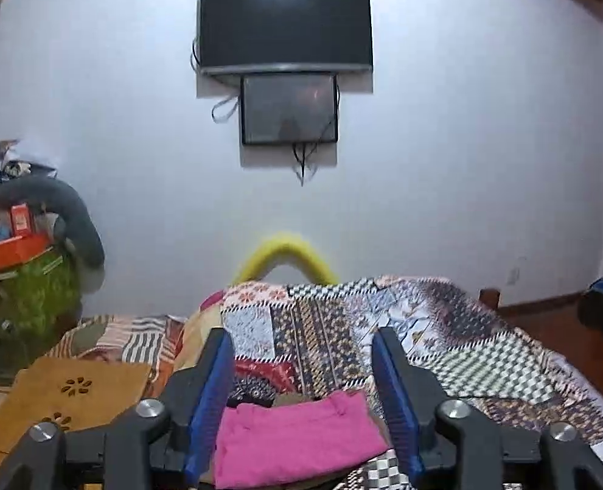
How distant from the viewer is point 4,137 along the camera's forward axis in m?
1.38

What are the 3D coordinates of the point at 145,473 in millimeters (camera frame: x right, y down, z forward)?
(-31, 45, 59)

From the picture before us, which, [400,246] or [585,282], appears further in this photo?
[585,282]

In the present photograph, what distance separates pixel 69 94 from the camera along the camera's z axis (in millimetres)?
1381

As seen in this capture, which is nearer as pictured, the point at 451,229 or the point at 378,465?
the point at 378,465

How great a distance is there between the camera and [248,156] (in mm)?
1552

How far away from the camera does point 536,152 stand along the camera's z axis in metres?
1.68

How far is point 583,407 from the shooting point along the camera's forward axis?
513 millimetres

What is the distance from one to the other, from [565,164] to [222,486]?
2212mm

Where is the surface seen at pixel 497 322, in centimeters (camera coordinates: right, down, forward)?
(45.3, 17.9, 77.0)

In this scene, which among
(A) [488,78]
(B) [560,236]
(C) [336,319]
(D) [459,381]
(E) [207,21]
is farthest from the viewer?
(B) [560,236]

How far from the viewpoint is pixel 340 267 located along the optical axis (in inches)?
68.06

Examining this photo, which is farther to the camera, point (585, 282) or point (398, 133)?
point (585, 282)

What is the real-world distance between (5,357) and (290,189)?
155.2 cm

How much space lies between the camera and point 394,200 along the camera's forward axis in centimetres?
166.7

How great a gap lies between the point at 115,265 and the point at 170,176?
50.4 centimetres

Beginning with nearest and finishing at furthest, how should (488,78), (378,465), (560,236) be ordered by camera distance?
(378,465) < (488,78) < (560,236)

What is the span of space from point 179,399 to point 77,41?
1.87 meters

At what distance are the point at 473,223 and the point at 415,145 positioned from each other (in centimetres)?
50.8

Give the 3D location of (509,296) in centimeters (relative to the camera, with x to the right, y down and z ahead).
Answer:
(119.5, 29.8, 190.2)

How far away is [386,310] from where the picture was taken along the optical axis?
0.90 m

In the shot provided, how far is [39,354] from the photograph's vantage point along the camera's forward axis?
1242 mm

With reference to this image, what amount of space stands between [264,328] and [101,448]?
78.2 centimetres
